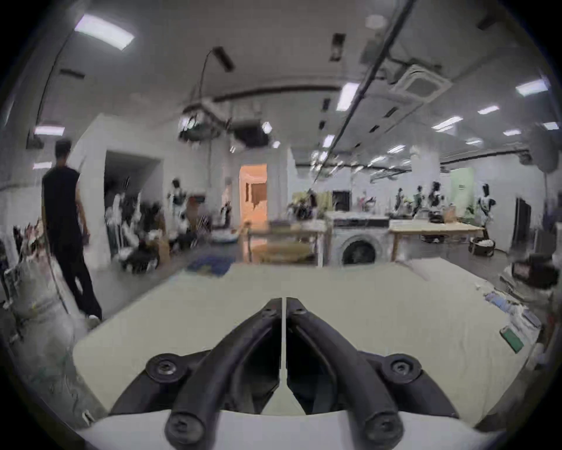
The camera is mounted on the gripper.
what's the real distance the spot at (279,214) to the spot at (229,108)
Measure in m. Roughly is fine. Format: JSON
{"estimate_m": 4.6}
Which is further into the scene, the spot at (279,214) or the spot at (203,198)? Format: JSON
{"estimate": "spot at (279,214)"}
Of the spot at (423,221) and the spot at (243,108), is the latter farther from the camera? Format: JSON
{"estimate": true}
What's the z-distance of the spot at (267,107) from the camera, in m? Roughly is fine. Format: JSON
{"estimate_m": 6.2}
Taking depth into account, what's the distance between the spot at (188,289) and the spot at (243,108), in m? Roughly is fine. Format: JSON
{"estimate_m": 7.7}
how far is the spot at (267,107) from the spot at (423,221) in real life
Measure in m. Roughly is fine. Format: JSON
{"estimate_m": 7.2}
